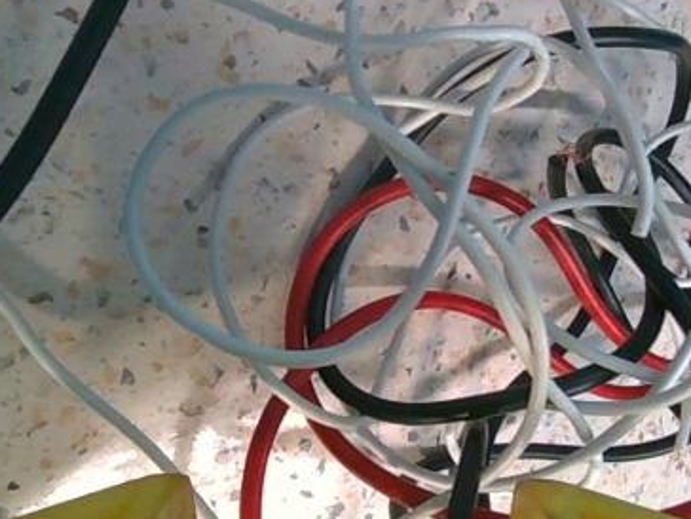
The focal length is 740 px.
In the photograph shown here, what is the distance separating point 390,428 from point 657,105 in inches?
3.82

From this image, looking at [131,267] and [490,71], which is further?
[490,71]

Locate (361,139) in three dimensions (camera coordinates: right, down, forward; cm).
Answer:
(0.3, -2.0, 12.2)

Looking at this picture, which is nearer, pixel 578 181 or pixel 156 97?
pixel 156 97

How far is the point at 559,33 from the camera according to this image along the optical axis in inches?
5.63

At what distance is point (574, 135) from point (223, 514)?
0.329 ft

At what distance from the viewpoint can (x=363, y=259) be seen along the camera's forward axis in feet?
0.414

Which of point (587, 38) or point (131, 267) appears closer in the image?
point (131, 267)

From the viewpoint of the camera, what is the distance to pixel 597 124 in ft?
0.512

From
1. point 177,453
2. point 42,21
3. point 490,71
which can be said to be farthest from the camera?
point 490,71

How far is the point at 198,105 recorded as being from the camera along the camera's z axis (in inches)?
4.14

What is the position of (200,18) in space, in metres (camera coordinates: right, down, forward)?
(-0.020, -0.034, 0.103)

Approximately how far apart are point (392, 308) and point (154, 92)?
0.048 m

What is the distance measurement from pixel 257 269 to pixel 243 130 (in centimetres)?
2.1

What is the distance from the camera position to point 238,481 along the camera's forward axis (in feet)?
0.389

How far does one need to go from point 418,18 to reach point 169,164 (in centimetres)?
5.1

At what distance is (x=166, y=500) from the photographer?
0.267 ft

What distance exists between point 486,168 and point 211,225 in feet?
0.188

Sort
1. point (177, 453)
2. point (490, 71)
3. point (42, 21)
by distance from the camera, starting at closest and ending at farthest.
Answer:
point (42, 21)
point (177, 453)
point (490, 71)

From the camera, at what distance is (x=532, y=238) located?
0.151 metres

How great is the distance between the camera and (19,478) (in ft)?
0.324

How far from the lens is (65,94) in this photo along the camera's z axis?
0.075m

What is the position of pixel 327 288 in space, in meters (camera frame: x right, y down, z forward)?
(-0.003, 0.005, 0.119)
